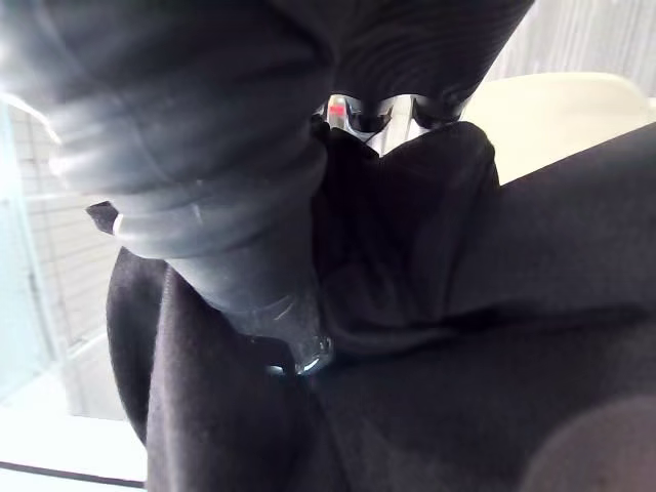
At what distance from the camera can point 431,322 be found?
0.312 feet

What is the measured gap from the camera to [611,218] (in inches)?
3.90

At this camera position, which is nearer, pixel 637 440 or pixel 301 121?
pixel 301 121

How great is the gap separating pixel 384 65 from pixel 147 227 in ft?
0.25

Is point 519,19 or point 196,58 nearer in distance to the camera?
point 196,58

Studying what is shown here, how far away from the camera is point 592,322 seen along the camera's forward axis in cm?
10.3

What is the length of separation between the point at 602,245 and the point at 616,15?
124.9 cm

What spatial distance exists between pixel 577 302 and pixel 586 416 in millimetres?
35

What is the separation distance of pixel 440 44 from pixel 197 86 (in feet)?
0.21

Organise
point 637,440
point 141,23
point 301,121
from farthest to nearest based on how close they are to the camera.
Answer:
1. point 637,440
2. point 301,121
3. point 141,23

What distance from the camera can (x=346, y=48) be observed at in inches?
3.08

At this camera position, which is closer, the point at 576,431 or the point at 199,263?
the point at 199,263

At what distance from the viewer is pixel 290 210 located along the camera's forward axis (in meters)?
0.07

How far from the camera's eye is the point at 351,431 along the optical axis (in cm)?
9.3

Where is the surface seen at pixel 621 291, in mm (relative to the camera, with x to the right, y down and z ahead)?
(99, 11, 100)

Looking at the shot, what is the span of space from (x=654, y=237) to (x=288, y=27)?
0.410 ft

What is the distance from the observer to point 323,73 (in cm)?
5.6

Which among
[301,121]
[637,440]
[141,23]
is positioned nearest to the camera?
[141,23]

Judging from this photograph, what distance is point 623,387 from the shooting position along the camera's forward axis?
3.79 inches

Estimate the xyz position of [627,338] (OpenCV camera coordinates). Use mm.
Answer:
(102, 27, 101)

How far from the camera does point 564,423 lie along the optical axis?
3.73 inches

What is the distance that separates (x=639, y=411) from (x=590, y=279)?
0.04 m

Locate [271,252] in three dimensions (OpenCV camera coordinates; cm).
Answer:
(-1.1, -0.1, 7.1)
